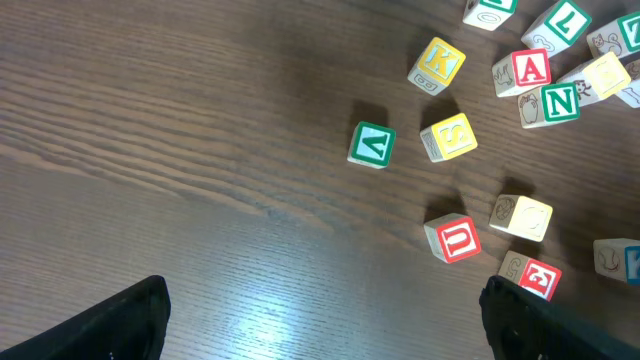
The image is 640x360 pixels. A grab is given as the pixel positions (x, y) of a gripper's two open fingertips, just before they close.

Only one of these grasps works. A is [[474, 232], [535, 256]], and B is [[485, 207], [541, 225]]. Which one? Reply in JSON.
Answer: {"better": "B", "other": "slips"}

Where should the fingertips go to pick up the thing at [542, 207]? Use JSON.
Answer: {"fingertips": [[473, 213], [552, 217]]}

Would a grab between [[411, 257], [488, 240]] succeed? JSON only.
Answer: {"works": true}

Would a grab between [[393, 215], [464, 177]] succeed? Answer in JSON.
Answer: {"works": false, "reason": "misses"}

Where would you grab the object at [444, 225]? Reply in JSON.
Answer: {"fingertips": [[417, 244], [475, 224]]}

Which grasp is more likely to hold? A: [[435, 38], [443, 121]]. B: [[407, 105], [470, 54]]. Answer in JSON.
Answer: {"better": "B", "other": "blocked"}

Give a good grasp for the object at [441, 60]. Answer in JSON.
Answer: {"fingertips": [[405, 53], [455, 89]]}

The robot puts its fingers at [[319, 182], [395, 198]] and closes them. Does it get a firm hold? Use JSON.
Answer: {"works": false, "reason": "misses"}

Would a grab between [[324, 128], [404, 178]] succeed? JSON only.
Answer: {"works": true}

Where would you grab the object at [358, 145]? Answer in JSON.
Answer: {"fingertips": [[338, 140], [398, 155]]}

